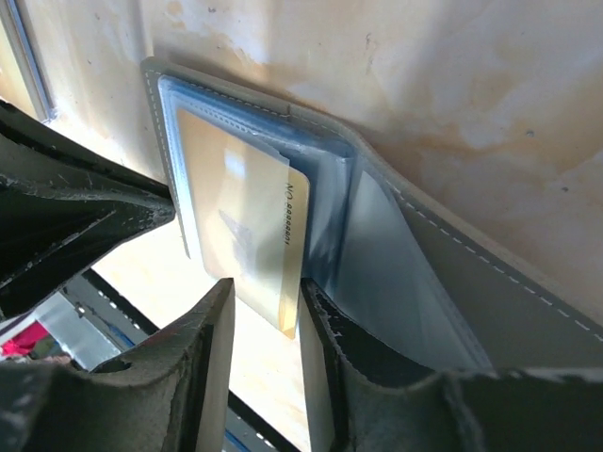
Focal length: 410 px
Estimate the camera's range to the point at [186, 375].
6.6 centimetres
Estimate the camera's range to the point at [343, 101].
10.4 centimetres
Estimate the camera's range to the yellow credit card at [245, 221].
13.7 centimetres
Estimate the camera's range to the point at [235, 97].
12.1 centimetres
Estimate the camera's range to the point at [298, 223].
12.0 centimetres
Estimate the camera's range to the point at [273, 94].
11.6 centimetres
